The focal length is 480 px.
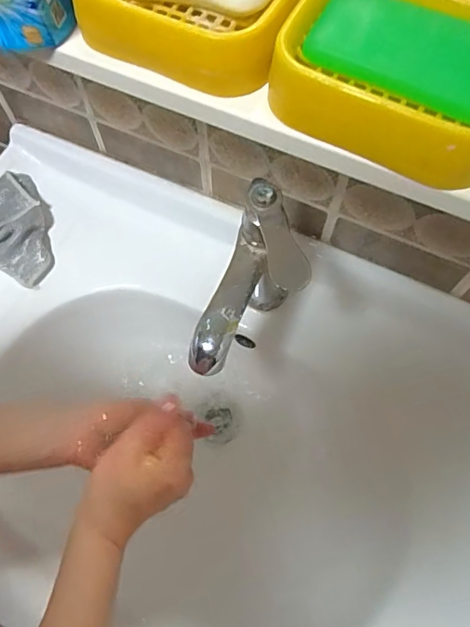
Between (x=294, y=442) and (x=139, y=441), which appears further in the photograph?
(x=294, y=442)

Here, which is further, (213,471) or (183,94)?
(213,471)

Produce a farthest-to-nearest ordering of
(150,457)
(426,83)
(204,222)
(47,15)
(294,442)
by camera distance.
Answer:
(294,442), (204,222), (150,457), (47,15), (426,83)

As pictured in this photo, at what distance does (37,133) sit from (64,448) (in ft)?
1.42

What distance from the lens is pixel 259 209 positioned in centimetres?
38.8

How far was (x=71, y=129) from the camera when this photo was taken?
611mm

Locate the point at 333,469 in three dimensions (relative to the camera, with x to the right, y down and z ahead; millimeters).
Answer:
(119, 189, 605)

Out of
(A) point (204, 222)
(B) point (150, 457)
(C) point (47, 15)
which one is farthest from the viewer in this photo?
(A) point (204, 222)

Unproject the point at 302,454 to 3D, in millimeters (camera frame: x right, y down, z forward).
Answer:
(85, 177, 624)

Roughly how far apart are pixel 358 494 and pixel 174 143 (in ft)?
1.50

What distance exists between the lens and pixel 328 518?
1.873ft

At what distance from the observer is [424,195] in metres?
0.25

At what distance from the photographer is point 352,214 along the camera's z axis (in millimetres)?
485

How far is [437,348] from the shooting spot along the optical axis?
56.8 centimetres

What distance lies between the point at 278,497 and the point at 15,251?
44.0 centimetres

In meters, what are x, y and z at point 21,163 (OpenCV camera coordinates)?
(-0.293, -0.206, 0.645)

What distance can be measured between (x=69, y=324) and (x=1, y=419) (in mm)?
267

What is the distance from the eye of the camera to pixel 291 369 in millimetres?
634

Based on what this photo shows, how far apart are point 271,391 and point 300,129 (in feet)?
1.45

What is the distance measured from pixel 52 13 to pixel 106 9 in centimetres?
4.0

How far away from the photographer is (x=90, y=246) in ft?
1.98

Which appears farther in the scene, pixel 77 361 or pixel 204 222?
pixel 77 361

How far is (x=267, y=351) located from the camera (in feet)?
2.05
